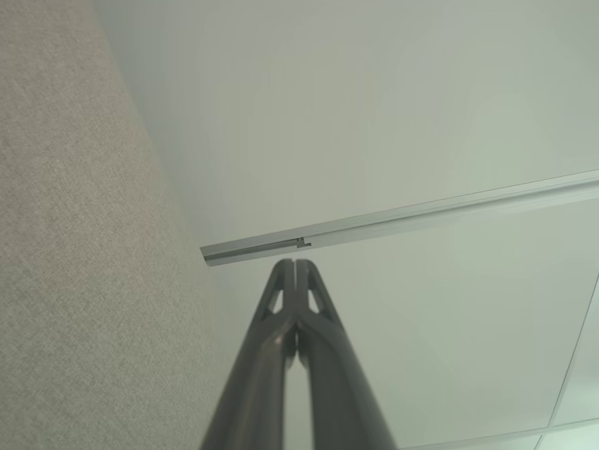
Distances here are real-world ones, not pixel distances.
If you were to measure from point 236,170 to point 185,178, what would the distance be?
4.27 inches

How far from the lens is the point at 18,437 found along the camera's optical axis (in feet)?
0.489

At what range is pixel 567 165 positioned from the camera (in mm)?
755

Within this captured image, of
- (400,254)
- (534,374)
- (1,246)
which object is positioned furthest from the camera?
(534,374)

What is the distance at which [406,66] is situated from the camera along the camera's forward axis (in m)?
0.656

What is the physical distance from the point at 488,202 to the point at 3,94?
0.864 metres

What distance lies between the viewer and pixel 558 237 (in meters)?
0.841

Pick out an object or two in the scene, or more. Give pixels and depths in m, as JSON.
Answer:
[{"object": "metal rail", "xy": [465, 205], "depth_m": 0.790}]

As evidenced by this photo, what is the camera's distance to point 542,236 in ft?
2.748

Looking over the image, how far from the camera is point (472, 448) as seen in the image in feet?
4.077

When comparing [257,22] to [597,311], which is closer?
[257,22]

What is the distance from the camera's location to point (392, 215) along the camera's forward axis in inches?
31.72

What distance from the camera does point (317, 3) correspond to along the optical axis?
602 millimetres

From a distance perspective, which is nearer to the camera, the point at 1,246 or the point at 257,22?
the point at 1,246

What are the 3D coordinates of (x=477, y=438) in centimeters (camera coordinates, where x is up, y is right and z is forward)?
(-84.5, 70.5, 123.1)

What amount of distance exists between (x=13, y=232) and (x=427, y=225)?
2.604 feet

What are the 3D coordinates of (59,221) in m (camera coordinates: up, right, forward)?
(0.002, -0.153, 0.209)

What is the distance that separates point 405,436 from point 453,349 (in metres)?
0.463
